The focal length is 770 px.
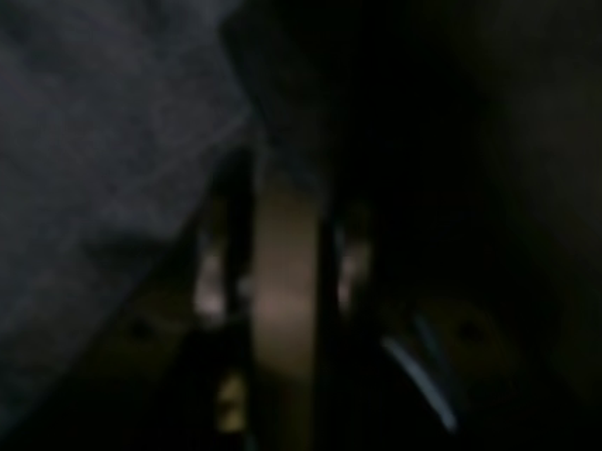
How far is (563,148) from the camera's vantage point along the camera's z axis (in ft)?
0.442

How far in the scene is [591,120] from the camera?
0.132m

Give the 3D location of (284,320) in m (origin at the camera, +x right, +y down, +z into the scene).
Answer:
(-0.002, 0.011, 0.089)

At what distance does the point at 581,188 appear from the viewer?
0.441ft

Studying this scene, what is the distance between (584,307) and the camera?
0.137 m

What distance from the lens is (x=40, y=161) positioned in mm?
168

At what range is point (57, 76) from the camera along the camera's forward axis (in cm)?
16.3

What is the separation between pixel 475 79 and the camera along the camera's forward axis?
0.448ft

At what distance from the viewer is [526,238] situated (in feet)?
0.449

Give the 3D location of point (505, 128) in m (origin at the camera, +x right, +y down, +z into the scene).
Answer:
(0.036, -0.017, 0.137)

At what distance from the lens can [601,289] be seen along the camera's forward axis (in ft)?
0.445
